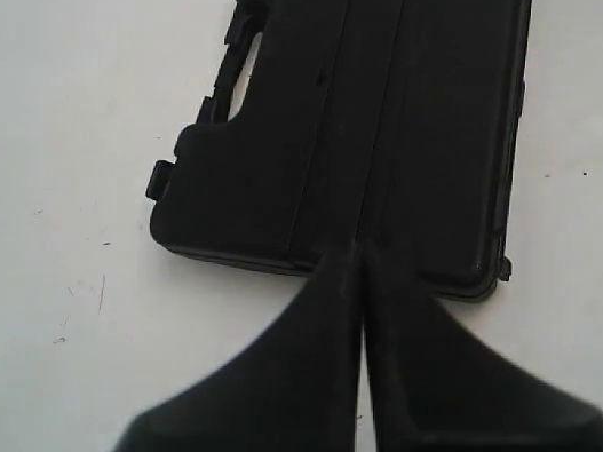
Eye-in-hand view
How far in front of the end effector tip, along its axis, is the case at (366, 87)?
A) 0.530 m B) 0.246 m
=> B
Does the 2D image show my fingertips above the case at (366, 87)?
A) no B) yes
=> A
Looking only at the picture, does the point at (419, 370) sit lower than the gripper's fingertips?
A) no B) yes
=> B
